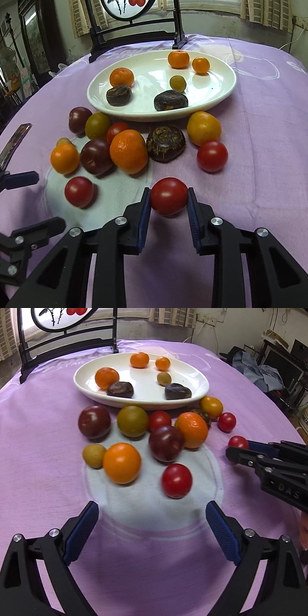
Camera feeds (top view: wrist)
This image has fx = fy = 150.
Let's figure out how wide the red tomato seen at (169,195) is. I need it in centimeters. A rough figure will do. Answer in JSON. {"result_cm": 3}
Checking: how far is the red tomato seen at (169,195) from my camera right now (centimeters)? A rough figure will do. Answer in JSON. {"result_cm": 11}
